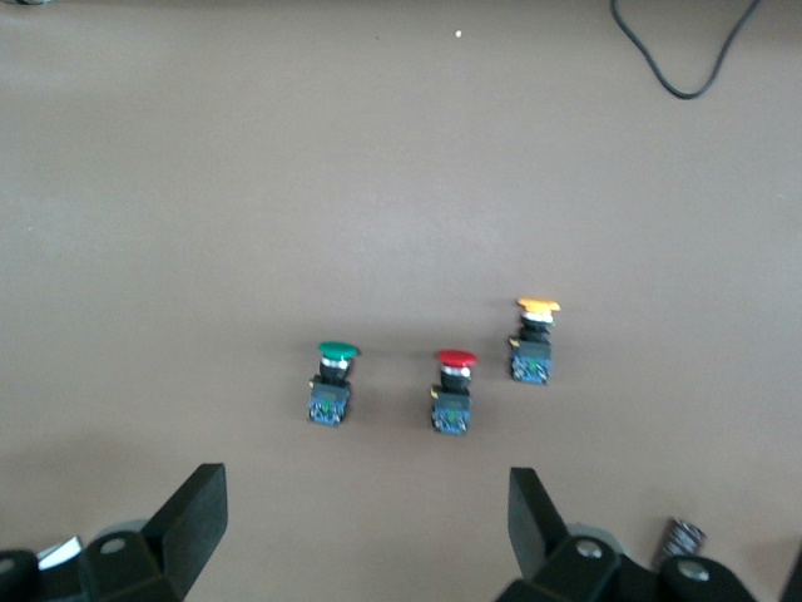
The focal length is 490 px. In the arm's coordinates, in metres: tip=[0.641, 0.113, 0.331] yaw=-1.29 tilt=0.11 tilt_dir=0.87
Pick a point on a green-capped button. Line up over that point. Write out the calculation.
Green-capped button: at (332, 350)
Spot straight below the gripper: (411, 354)
Gap right in the picture ≈ -0.076 m
Gap up in the picture ≈ 0.008 m
Picture right, in the arm's axes = (cos(yaw), sin(yaw)) = (cos(-1.29), sin(-1.29)) = (0.277, -0.961)
Picture up, in the arm's axes = (-sin(yaw), cos(yaw)) = (0.961, 0.277)
Move = gap right * picture right + gap up * picture up = -0.076 * (0.277, -0.961) + 0.008 * (0.961, 0.277) = (-0.013, 0.075) m
Target = tip + move = (0.641, 0.113) + (-0.013, 0.075) = (0.628, 0.188) m
Distance to move = sqrt((-0.013)^2 + 0.075^2) = 0.076 m
Lined up before the move (within 0.02 m)? 0.076 >= 0.02, so no
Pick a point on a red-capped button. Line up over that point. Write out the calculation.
Red-capped button: at (453, 358)
Spot straight below the gripper: (411, 354)
Gap right in the picture ≈ 0.041 m
Gap up in the picture ≈ 0.000 m
Picture right, in the arm's axes = (cos(yaw), sin(yaw)) = (cos(-1.29), sin(-1.29)) = (0.277, -0.961)
Picture up, in the arm's axes = (-sin(yaw), cos(yaw)) = (0.961, 0.277)
Move = gap right * picture right + gap up * picture up = 0.041 * (0.277, -0.961) + 0.000 * (0.961, 0.277) = (0.011, -0.039) m
Target = tip + move = (0.641, 0.113) + (0.011, -0.039) = (0.652, 0.074) m
Distance to move = sqrt(0.011^2 + (-0.039)^2) = 0.041 m
Lined up before the move (within 0.02 m)? 0.041 >= 0.02, so no
